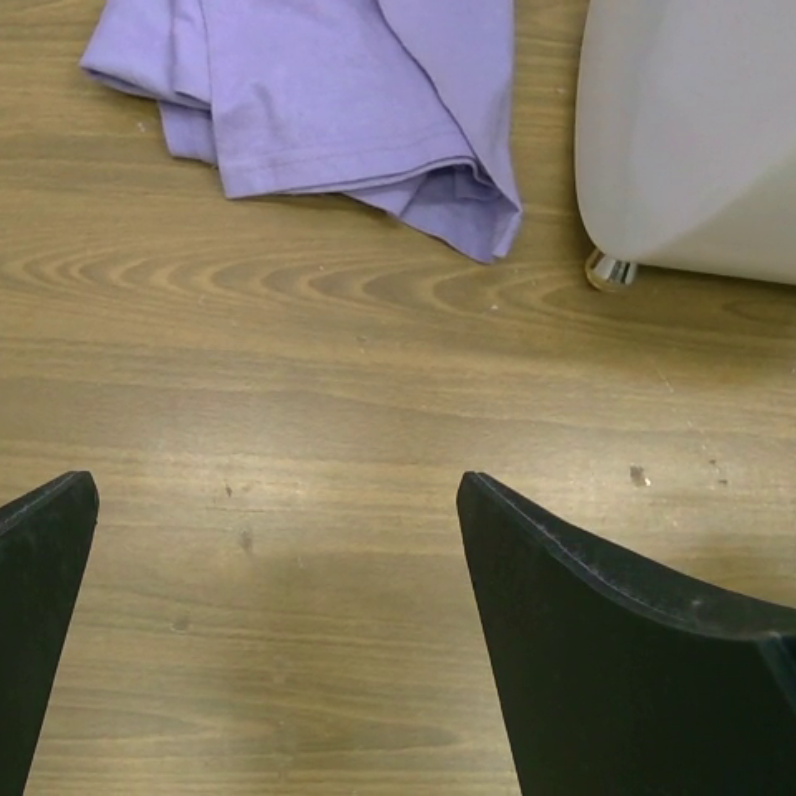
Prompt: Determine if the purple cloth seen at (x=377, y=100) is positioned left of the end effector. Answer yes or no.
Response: No

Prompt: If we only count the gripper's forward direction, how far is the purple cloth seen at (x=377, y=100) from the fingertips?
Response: 0.235 m

